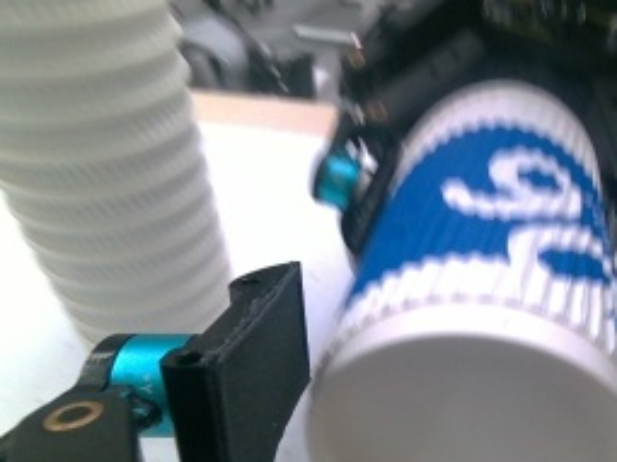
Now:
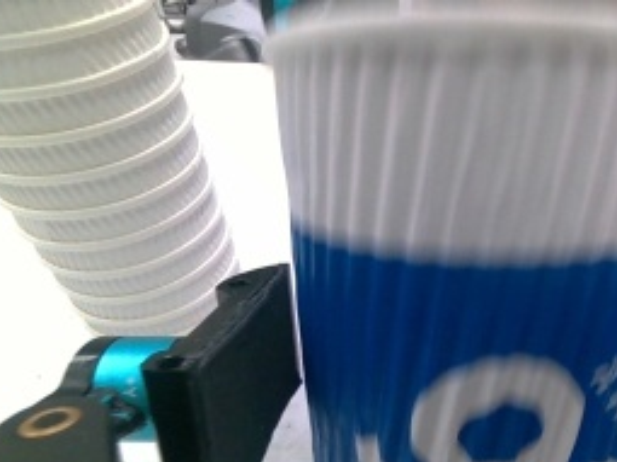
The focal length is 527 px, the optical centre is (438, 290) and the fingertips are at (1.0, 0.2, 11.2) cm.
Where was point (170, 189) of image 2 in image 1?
[173, 213]
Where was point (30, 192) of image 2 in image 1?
[41, 207]
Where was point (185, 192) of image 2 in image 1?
[187, 218]
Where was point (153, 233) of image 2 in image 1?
[152, 251]
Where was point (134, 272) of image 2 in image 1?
[133, 286]
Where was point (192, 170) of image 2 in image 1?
[196, 200]
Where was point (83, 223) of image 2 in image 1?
[85, 236]
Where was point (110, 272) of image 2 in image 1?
[107, 284]
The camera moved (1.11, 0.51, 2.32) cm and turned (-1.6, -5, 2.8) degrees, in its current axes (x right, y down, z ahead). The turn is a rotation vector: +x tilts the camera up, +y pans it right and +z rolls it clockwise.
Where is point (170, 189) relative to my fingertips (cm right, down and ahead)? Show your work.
Same point in image 1: (173, 213)
Lens distortion: small
With the camera's turn undone = (173, 213) rotated by (1.6, 5, -2.8) degrees = (224, 213)
Shift in x = 224 - 170 = 54 px
Pixels from centre = 224 - 438 = -214 px
Depth = (focal length × move right - pixels from centre × move ahead) / shift = (527 × 1.11 - (-214) × 2.32) / 54 = (584.97 - (-496.48)) / 54 = 1081.45 / 54 = 20.0 cm
Right of the camera = (x - centre x) × depth / focal length = (170 - 438) × 20.0 / 527 = -10.2 cm
Down from the camera = (y - centre y) × depth / focal length = (189 - 290) × 20.0 / 527 = -3.8 cm
Offset = (right, down, depth) - fingertips = (-10.2, -3.8, 20.0) - (1.0, 0.2, 11.2) = (-11.2, -4.0, 8.8) cm
Between the fingers? no
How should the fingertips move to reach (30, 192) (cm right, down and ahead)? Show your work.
Same point in image 1: (41, 207)
Lens distortion: small
With the camera's turn undone = (41, 207) rotated by (1.6, 5, -2.8) degrees = (104, 215)
Shift in x = 104 - 30 = 74 px
Pixels from centre = 104 - 438 = -334 px
Depth = (focal length × move right - pixels from centre × move ahead) / shift = (527 × 1.11 - (-334) × 2.32) / 74 = (584.97 - (-774.88)) / 74 = 1359.85 / 74 = 18.4 cm
Right of the camera ≈ -14.4 cm
Down from the camera ≈ -3.5 cm
Offset = (right, down, depth) - fingertips = (-14.4, -3.5, 18.4) - (1.0, 0.2, 11.2) = (-15.4, -3.7, 7.2) cm
Between the fingers? no
